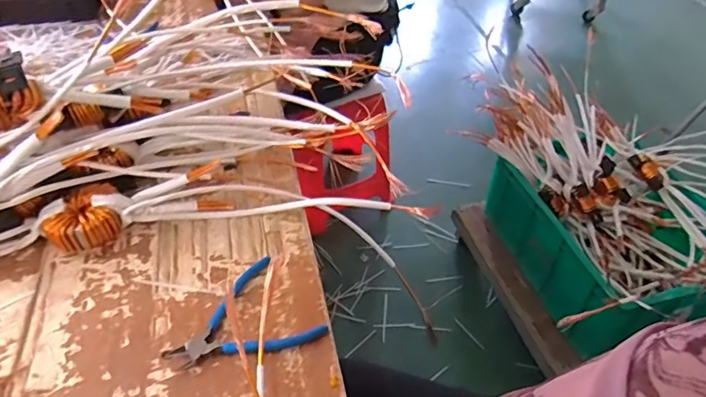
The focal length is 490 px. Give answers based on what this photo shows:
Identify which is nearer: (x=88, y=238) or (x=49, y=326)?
(x=49, y=326)

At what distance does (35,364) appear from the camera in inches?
18.77

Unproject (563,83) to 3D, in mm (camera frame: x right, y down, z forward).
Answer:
(529, -290, 1221)

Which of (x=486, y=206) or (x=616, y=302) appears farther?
(x=486, y=206)

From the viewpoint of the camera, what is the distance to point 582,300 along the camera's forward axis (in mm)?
1057

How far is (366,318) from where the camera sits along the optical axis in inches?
53.29

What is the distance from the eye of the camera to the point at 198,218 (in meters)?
0.616

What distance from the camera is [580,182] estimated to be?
45.49 inches

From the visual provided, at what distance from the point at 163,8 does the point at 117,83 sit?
1.790 ft

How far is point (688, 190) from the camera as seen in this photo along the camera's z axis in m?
1.191

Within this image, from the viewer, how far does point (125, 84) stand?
0.664m

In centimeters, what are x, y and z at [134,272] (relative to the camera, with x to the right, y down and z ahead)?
(-25.2, 8.5, 55.9)

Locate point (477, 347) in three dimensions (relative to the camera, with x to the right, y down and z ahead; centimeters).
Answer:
(33.3, 40.0, 130.5)

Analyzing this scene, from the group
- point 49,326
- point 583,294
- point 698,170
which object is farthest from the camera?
point 698,170

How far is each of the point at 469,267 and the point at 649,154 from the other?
56.6cm

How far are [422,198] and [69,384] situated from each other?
5.421 ft

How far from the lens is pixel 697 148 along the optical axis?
4.090 feet

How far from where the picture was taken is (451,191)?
1.954m

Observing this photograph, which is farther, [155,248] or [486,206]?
[486,206]

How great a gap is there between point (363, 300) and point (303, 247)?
2.819ft

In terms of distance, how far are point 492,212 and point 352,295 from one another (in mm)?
471

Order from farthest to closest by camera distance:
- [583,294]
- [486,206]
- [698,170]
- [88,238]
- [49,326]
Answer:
[486,206] > [698,170] > [583,294] > [88,238] > [49,326]

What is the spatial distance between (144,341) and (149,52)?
403mm
